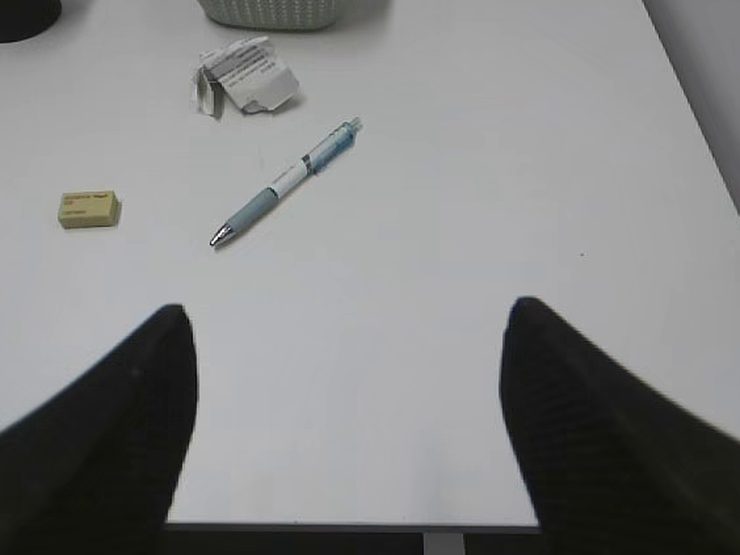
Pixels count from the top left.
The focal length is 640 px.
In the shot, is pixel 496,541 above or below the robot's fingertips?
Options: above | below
below

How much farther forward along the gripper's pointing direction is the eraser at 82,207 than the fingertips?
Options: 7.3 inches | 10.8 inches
10.8 inches

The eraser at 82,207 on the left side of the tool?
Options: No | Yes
Yes

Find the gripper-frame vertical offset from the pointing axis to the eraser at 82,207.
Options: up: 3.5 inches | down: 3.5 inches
down: 3.5 inches

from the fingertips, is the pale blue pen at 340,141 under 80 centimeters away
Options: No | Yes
Yes

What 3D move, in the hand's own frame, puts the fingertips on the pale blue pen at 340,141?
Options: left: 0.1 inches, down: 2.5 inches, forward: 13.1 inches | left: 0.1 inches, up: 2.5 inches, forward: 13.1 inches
left: 0.1 inches, down: 2.5 inches, forward: 13.1 inches

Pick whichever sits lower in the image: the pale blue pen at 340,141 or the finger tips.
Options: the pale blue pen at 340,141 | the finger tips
the finger tips

